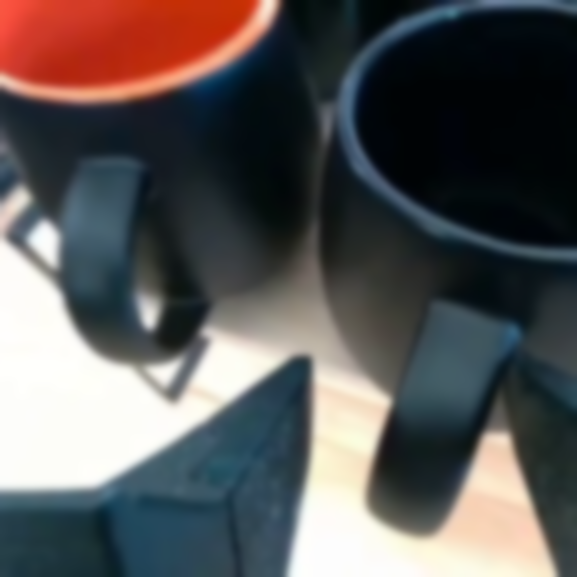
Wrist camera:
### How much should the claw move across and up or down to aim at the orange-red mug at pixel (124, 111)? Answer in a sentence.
Move the gripper 6.8 centimeters left and 5.2 centimeters up.

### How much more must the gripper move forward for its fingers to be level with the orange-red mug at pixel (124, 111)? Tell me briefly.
3.5 centimeters forward.

